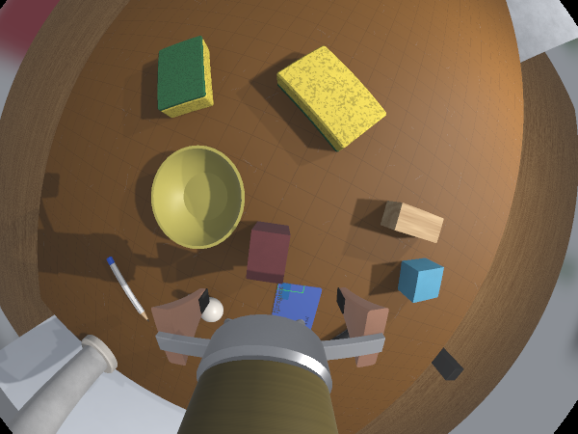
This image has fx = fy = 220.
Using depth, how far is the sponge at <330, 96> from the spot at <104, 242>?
35.4 cm.
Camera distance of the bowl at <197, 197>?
22.9 cm.
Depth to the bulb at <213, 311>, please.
22.2 cm.
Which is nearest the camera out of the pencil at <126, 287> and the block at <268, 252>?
The block.
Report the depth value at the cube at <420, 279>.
21.2 cm.
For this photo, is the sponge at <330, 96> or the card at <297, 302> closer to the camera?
The sponge.
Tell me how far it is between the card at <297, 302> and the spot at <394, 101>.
27.9 cm.
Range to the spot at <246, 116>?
22.3 cm.
